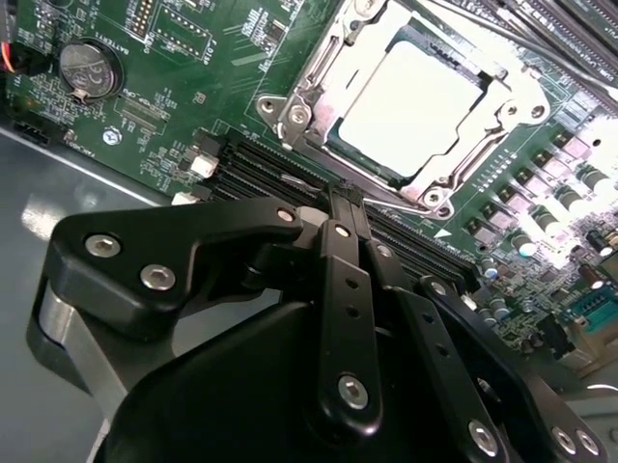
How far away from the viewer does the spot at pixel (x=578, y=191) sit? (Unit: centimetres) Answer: About 17.2 cm from the camera.
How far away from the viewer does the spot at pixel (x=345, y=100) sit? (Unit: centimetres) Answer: Maybe 14.6 cm.
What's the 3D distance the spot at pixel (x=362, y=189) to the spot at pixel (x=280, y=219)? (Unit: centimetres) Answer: I get 7.5 cm.
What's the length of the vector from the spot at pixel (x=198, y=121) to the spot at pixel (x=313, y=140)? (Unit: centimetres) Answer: Just about 4.9 cm.
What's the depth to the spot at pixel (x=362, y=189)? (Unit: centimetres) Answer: About 17.5 cm from the camera.
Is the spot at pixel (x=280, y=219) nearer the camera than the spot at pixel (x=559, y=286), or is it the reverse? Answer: I'd say the spot at pixel (x=280, y=219).
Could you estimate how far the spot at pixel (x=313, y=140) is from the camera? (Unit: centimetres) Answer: It's about 15.6 cm away.
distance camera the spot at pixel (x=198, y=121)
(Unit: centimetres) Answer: It's 16.1 cm away.
